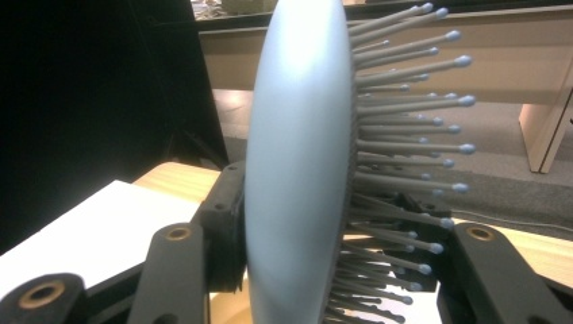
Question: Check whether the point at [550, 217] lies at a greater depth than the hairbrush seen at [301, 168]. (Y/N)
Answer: Y.

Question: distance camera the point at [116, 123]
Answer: 49.4 inches.

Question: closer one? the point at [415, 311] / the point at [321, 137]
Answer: The point at [321, 137].

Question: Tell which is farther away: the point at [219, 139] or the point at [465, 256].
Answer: The point at [219, 139].

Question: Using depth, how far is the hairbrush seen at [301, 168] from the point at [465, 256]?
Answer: 1.7 inches.

